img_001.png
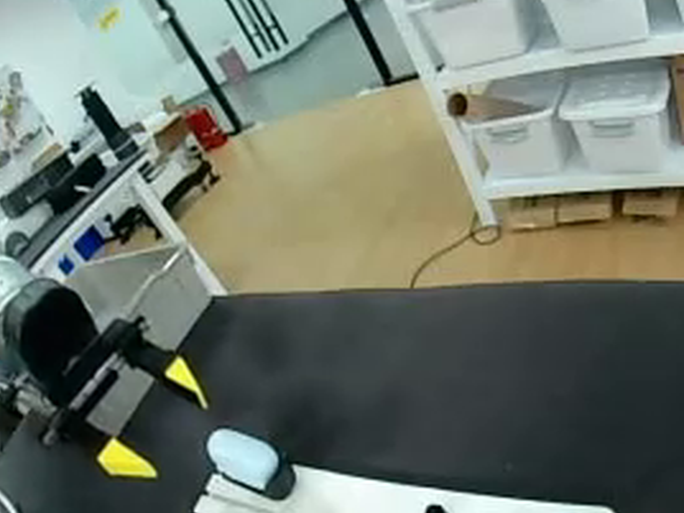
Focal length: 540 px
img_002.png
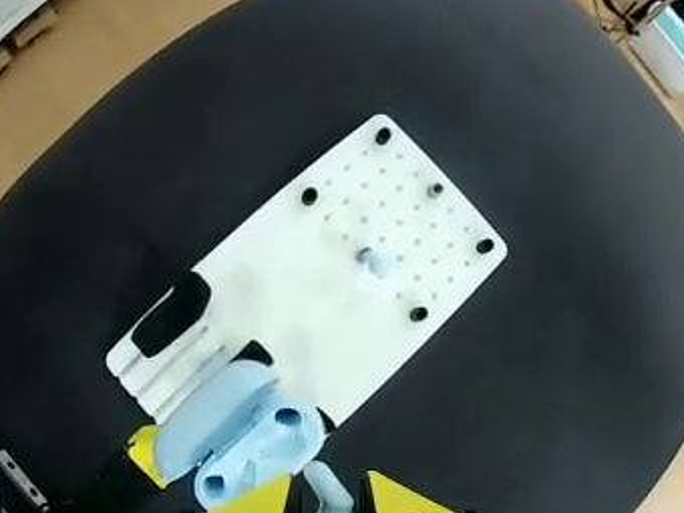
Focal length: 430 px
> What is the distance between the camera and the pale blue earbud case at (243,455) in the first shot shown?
around 1.1 feet
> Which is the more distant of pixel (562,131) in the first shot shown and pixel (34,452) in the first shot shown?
pixel (562,131) in the first shot shown
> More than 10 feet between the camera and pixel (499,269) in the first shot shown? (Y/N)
N
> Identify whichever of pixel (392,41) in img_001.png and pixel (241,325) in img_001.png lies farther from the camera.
pixel (392,41) in img_001.png
